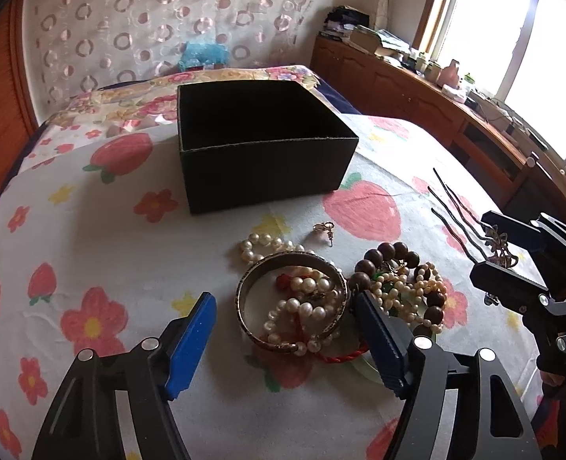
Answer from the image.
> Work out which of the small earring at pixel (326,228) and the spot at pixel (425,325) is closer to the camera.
That would be the spot at pixel (425,325).
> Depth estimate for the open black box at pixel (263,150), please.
About 145 mm from the camera.
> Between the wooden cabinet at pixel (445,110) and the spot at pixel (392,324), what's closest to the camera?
The spot at pixel (392,324) is closest.
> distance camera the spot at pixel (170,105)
It's roughly 823 mm from the lens.
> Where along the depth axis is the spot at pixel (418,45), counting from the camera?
Depth: 1227 mm.
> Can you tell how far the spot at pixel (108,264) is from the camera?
132 mm.
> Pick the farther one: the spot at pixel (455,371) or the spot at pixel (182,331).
The spot at pixel (182,331), I'd say.
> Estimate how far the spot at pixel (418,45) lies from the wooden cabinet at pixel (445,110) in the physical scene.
About 825 mm apart.
